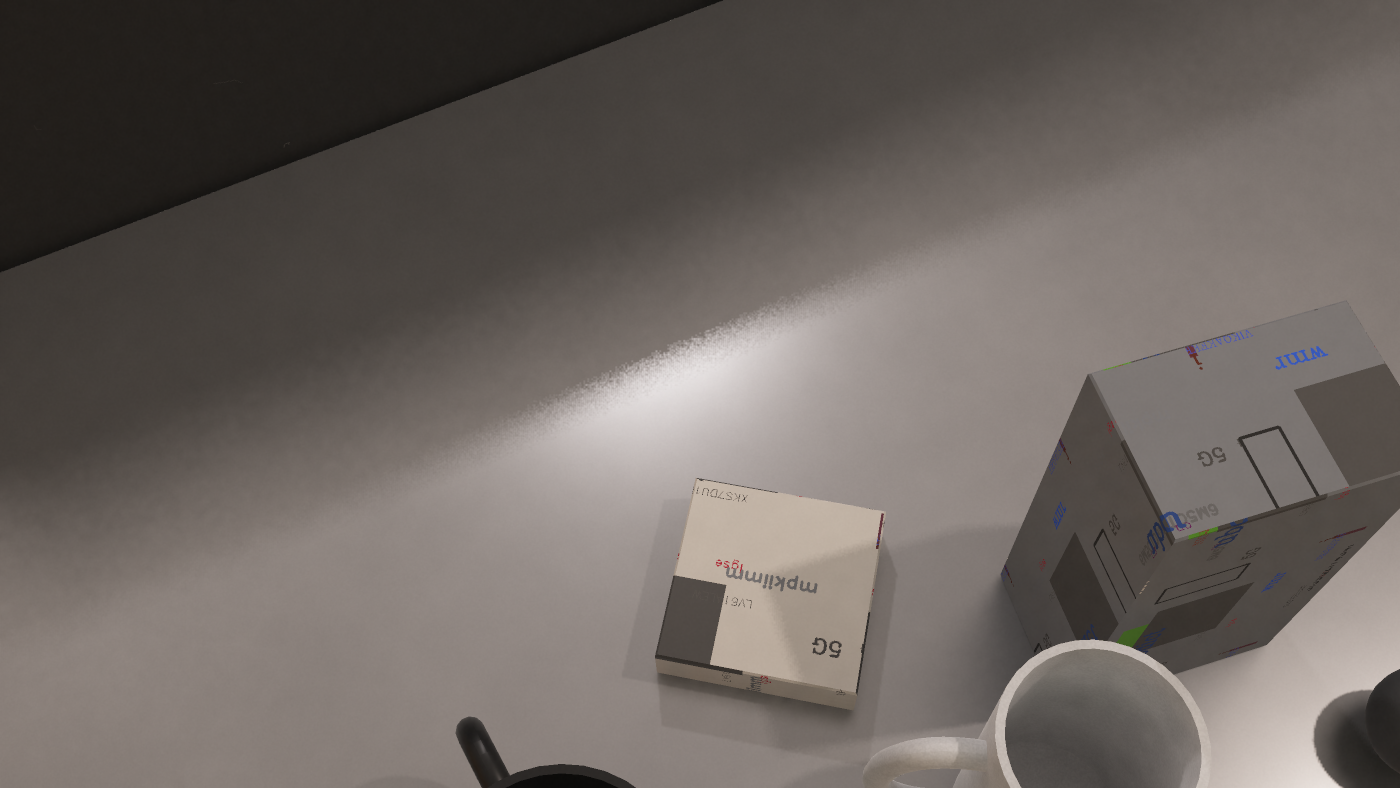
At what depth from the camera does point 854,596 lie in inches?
22.49

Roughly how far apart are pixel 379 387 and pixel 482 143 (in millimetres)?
140

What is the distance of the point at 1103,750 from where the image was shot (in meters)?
0.534

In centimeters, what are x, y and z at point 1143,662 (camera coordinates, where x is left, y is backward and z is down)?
(-14.1, -46.2, 8.5)

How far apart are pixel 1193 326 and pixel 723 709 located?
27.4 cm

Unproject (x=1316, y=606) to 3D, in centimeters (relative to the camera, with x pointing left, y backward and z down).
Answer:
(-24.9, -58.8, 8.6)

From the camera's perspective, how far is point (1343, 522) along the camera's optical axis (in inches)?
18.06

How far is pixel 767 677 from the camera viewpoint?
55.7 cm

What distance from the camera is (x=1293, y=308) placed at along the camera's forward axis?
0.656 meters

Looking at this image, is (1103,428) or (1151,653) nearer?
(1103,428)

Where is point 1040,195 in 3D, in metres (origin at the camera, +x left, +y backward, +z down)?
(-0.161, -0.688, -0.094)

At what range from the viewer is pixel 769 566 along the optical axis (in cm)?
57.8

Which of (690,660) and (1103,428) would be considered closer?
(1103,428)

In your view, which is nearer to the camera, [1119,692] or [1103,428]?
[1103,428]

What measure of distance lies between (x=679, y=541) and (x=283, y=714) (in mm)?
171

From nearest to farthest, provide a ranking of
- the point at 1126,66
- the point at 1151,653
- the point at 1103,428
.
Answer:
the point at 1103,428
the point at 1151,653
the point at 1126,66

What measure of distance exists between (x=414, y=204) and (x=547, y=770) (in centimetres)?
32.3

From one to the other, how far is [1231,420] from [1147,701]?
102 mm

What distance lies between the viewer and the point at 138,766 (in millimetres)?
565

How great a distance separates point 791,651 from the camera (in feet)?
1.840

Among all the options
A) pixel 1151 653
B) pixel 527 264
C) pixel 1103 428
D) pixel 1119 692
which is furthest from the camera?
pixel 527 264

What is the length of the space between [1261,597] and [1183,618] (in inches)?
1.24

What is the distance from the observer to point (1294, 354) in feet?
1.483
